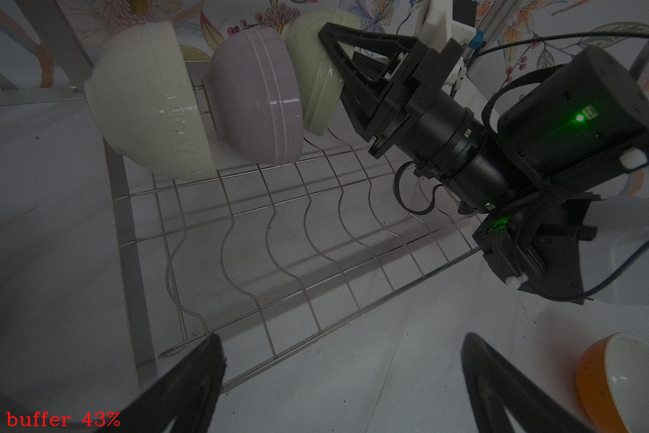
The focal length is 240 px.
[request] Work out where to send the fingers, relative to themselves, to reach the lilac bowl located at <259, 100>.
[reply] left by 0.063 meters, up by 0.074 meters and forward by 0.142 meters
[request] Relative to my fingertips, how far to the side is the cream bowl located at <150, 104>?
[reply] left by 0.123 meters
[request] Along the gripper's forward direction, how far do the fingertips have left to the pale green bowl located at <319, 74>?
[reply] 0.176 meters
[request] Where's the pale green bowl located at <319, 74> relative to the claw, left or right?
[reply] left
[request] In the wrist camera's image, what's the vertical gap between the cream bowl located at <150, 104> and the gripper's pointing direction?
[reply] up by 0.074 meters
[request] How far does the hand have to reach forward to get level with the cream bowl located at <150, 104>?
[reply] 0.109 meters
